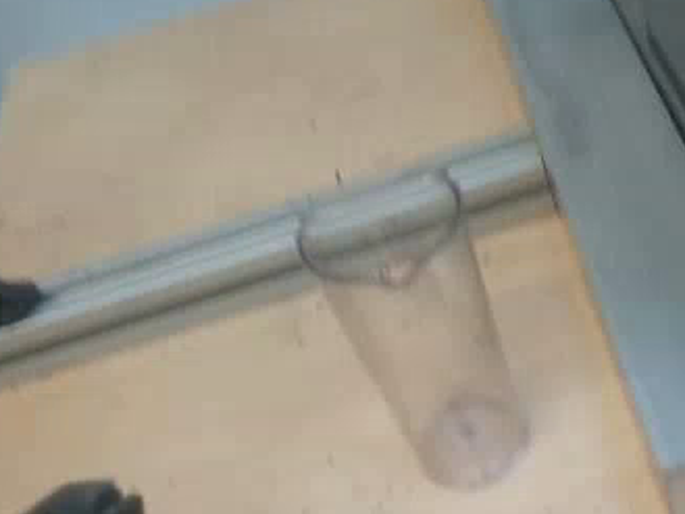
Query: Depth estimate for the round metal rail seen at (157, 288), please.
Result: 53.9cm
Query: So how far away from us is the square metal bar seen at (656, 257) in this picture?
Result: 41.7cm
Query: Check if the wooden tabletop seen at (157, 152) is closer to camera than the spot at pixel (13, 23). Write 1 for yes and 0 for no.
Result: 1
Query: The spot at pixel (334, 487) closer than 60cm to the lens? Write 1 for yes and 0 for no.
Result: 1
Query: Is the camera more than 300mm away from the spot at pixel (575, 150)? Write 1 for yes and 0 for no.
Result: 1
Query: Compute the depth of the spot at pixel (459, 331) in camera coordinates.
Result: 38.6cm
